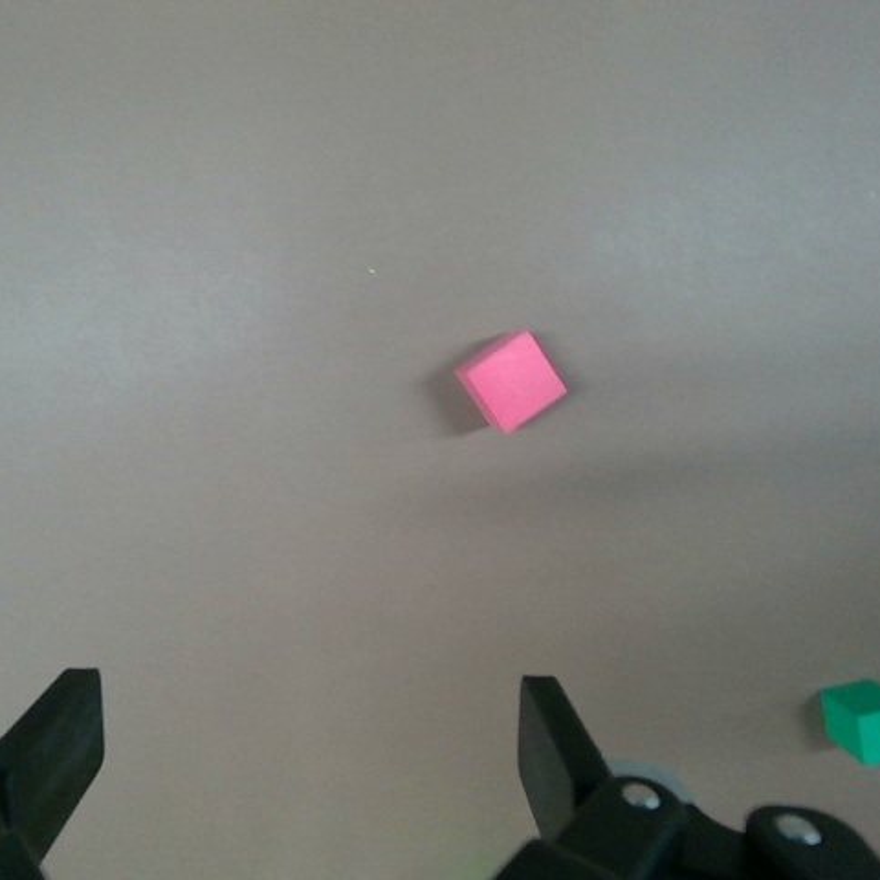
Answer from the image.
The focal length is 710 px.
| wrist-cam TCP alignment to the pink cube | right: 5.2 in, up: 3.2 in |
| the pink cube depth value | 22.2 in |
